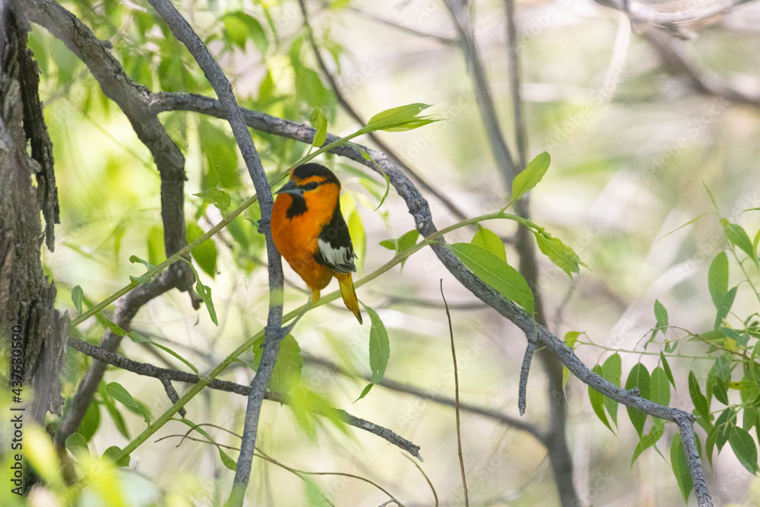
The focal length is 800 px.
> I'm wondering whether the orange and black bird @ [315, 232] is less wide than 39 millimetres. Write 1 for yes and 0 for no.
0
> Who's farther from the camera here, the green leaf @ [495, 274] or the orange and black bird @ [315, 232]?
orange and black bird
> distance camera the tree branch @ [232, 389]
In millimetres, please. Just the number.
761
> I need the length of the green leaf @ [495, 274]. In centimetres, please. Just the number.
8.2
